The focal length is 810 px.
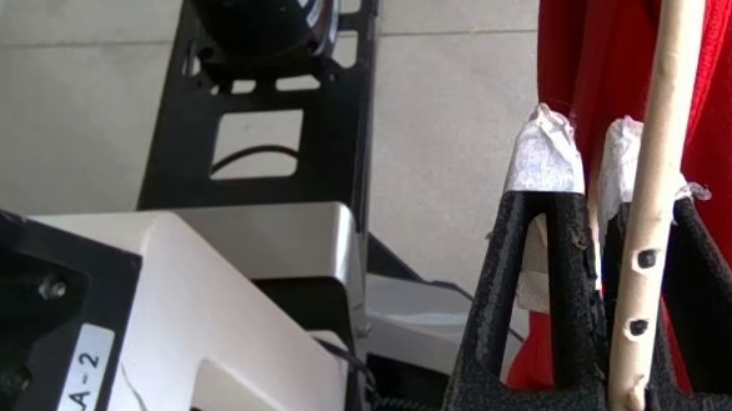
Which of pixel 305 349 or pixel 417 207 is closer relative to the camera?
pixel 305 349

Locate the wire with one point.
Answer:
(672,31)

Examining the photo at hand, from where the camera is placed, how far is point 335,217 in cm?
54.3

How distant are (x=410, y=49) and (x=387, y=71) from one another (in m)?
0.050

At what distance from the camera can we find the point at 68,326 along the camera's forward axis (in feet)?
0.893

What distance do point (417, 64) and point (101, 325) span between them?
38.37 inches

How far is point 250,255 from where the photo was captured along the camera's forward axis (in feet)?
1.787

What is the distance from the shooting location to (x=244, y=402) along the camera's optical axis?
1.302 ft

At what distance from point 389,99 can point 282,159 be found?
23.69 inches

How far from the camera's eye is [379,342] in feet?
2.436

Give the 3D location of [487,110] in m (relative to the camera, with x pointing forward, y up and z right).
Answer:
(1.140, 0.136, 0.175)

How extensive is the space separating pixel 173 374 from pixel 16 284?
6.1 cm

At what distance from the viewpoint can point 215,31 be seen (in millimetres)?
590

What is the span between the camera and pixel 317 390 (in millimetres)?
470

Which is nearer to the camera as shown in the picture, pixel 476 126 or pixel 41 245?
pixel 41 245

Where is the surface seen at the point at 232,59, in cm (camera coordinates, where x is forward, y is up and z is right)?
(60.7, 10.6, -9.3)

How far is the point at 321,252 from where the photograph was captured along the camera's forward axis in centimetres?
53.4

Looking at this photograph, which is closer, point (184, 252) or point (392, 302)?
point (184, 252)
